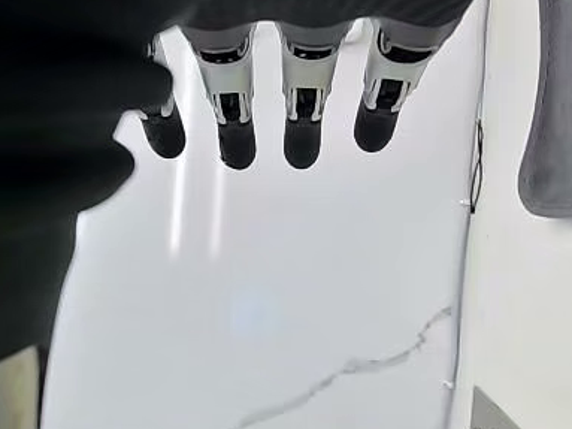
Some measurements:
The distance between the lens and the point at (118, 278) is 60.9 centimetres.
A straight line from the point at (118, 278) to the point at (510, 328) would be 46.0 centimetres long.
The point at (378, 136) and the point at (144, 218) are 48.7 centimetres apart.
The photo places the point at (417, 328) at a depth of 55.4 centimetres.
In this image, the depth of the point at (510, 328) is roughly 39.3 centimetres.
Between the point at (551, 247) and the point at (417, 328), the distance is 25.1 centimetres.
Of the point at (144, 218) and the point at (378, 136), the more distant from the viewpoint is the point at (144, 218).
